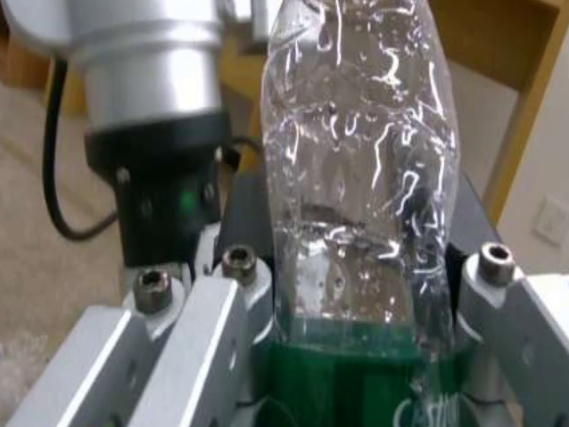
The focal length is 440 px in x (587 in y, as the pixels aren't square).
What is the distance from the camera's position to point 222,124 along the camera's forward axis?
0.664 ft

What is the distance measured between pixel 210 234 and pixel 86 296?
64.3 centimetres

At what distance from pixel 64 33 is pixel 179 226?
0.264 feet

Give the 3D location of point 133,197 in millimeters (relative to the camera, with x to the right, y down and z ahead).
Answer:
(-68, -6, 199)

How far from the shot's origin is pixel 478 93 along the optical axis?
4.060ft

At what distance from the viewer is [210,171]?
0.207 meters

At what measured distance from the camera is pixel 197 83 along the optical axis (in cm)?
19.6

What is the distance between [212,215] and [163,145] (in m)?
0.034

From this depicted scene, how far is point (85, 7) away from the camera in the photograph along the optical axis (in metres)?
0.188

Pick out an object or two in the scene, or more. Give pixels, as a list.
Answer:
- bottle (359, 144)

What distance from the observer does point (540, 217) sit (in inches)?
48.37

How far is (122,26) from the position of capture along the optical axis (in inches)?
7.30

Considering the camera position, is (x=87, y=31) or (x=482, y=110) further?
(x=482, y=110)

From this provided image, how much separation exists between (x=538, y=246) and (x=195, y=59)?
4.274 feet

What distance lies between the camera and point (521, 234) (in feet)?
4.117

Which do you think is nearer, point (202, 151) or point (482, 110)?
point (202, 151)

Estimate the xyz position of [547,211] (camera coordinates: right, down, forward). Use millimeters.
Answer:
(749, -4, 1220)
